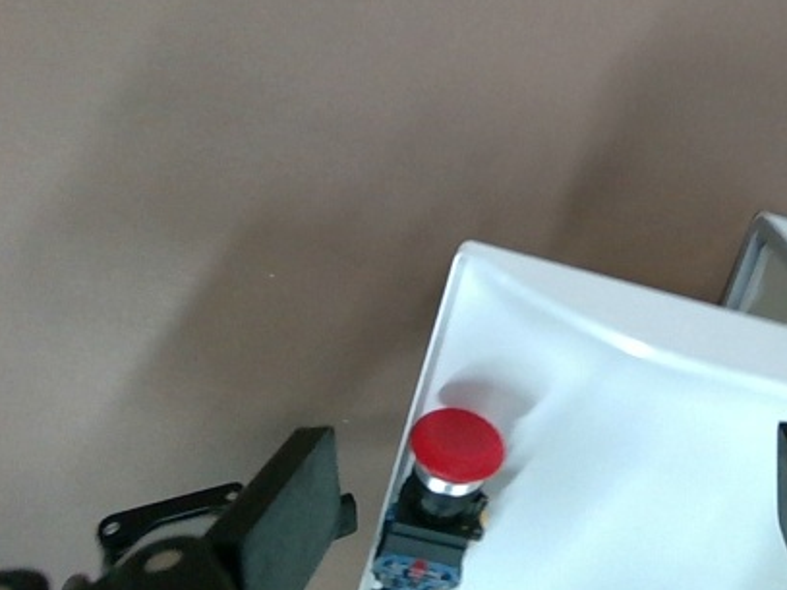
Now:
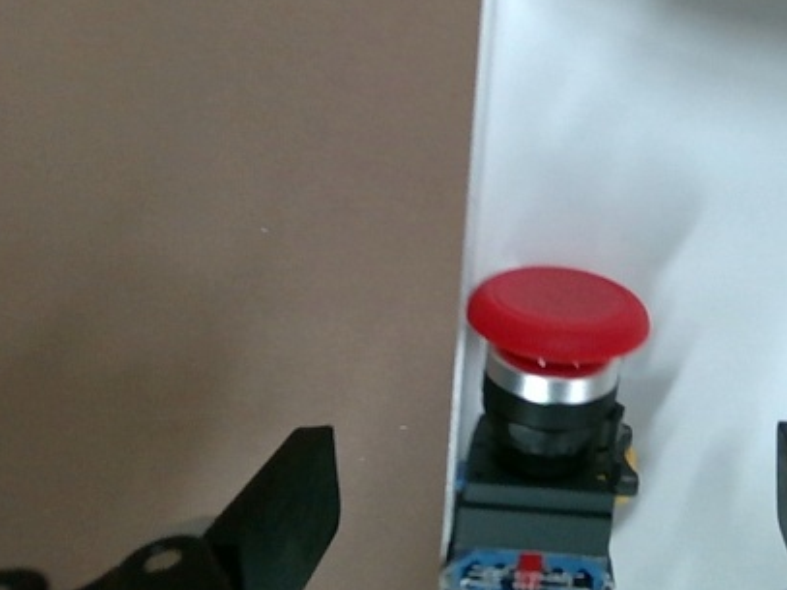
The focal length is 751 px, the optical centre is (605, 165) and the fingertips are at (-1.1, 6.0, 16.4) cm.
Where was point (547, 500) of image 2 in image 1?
[434, 536]
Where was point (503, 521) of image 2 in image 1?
[409, 543]
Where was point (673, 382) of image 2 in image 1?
[517, 475]
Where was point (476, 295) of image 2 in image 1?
[416, 426]
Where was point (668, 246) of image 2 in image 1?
[525, 407]
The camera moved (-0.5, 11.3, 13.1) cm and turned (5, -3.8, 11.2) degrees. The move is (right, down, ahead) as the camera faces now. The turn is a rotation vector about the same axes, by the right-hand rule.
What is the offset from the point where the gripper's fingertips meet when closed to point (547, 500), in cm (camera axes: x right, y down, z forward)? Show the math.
In image 1: (434, 536)
Lens distortion: small
Without the rotation = (434, 536) rotated by (-5, 3.8, -11.2) degrees = (563, 640)
Parallax in y = 640 − 500 = 140 px
Pixels from centre = 640 − 165 = 475 px
Depth = (focal length × move down − pixels from centre × move ahead) / parallax = (751 × 11.3 − 475 × 13.1) / 140 = (8486.3 − 6222.5) / 140 = 2263.8 / 140 = 16.2 cm
Right of the camera = (x − centre x) × depth / focal length = (547 − 605) × 16.2 / 751 = -1.3 cm
Down from the camera = (y − centre y) × depth / focal length = (500 − 165) × 16.2 / 751 = 7.2 cm
Offset = (right, down, depth) − fingertips = (-1.3, 7.2, 16.2) − (-1.1, 6.0, 16.4) = (-0.2, 1.2, -0.2) cm
If I closed now, would that point be between the fingertips? maybe
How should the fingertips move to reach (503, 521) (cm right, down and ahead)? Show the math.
In image 1: (409, 543)
Lens distortion: small
Without the rotation = (409, 543) rotated by (-5, 3.8, -11.2) degrees = (539, 651)
Parallax in y = 651 − 521 = 130 px
Pixels from centre = 651 − 165 = 486 px
Depth = (focal length × move down − pixels from centre × move ahead) / parallax = (751 × 11.3 − 486 × 13.1) / 130 = (8486.3 − 6366.6) / 130 = 2119.7 / 130 = 16.3 cm
Right of the camera = (x − centre x) × depth / focal length = (503 − 605) × 16.3 / 751 = -2.2 cm
Down from the camera = (y − centre y) × depth / focal length = (521 − 165) × 16.3 / 751 = 7.7 cm
Offset = (right, down, depth) − fingertips = (-2.2, 7.7, 16.3) − (-1.1, 6.0, 16.4) = (-1.1, 1.7, -0.1) cm
If I closed now, would that point be between the fingertips? maybe
